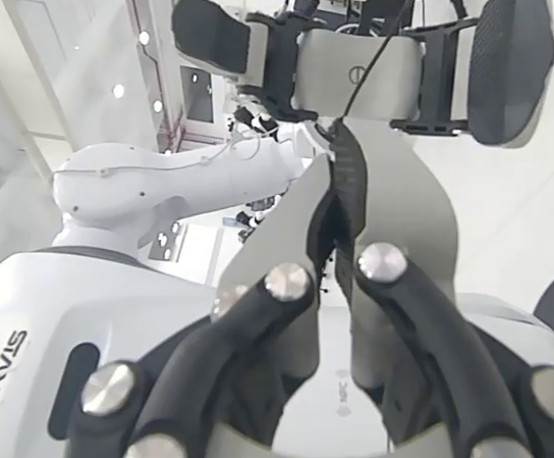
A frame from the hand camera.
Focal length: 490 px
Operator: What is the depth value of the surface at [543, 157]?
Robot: The camera is 5.2 feet from the surface at [543, 157].
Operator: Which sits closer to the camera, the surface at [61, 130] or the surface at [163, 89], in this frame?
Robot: The surface at [61, 130].
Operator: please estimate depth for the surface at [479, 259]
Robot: The camera is 6.8 feet from the surface at [479, 259].
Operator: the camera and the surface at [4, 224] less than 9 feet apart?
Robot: No
